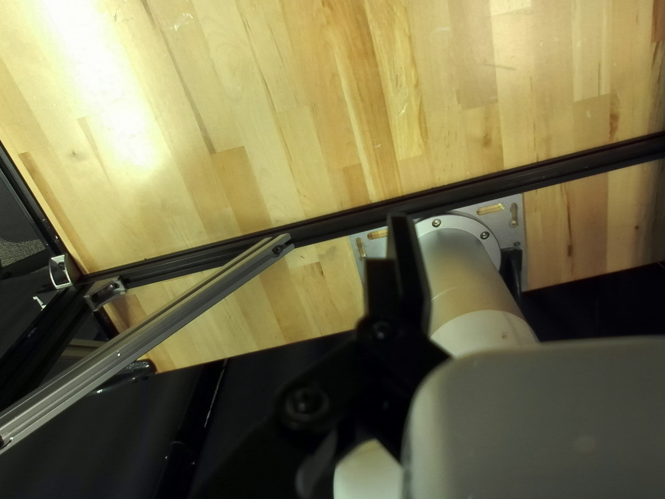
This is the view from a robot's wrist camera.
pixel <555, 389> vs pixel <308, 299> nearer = Pixel <555, 389>
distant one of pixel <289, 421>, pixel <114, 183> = Pixel <114, 183>
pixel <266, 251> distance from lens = 49 cm
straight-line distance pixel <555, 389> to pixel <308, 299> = 50 cm
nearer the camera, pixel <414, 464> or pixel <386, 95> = Pixel <414, 464>
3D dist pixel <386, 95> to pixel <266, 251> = 19 cm
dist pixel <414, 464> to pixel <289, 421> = 3 cm
